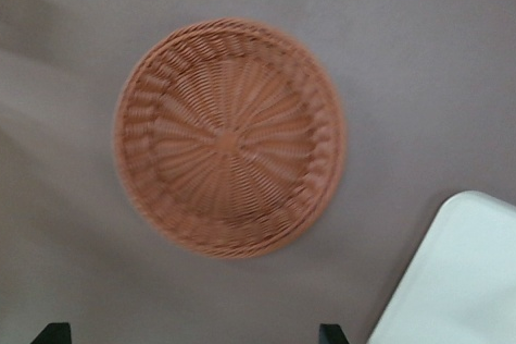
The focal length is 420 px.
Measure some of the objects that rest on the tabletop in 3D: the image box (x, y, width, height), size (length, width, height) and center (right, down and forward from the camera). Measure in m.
brown wicker basket: [114, 19, 231, 239]; [0.283, 0.281, 0.059]; [-0.038, -0.038, 0.545] m

